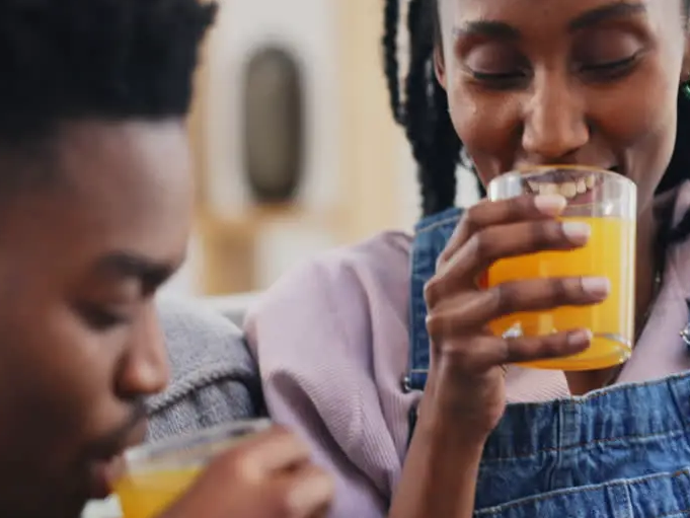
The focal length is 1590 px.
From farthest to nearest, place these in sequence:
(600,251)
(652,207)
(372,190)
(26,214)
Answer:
(372,190), (652,207), (600,251), (26,214)

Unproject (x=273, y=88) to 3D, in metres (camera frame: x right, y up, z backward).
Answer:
(-0.19, 0.44, -4.10)

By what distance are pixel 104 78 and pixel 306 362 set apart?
622mm

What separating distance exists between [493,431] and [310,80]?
10.0 ft

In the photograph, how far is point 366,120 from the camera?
388 cm

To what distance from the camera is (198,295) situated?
4607 millimetres

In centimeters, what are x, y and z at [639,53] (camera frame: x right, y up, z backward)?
(28, 20, -155)

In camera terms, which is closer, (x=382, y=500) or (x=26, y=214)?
(x=26, y=214)

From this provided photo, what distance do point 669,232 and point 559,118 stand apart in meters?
0.34

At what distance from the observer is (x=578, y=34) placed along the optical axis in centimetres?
152

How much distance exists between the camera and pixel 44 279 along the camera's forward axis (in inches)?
40.2

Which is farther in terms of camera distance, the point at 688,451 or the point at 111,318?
the point at 688,451

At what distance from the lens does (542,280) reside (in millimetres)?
1380

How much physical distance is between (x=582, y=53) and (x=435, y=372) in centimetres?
34

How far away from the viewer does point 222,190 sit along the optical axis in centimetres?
472

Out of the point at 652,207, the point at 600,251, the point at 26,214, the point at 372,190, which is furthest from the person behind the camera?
the point at 372,190

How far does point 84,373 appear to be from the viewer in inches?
40.8

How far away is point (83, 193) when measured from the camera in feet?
3.39

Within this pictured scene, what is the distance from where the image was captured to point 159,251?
3.50ft

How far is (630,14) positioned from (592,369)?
1.19 ft

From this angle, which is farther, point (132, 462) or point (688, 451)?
point (688, 451)

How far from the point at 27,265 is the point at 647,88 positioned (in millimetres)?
745

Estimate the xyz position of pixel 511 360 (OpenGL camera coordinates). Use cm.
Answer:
(14, -9, -140)
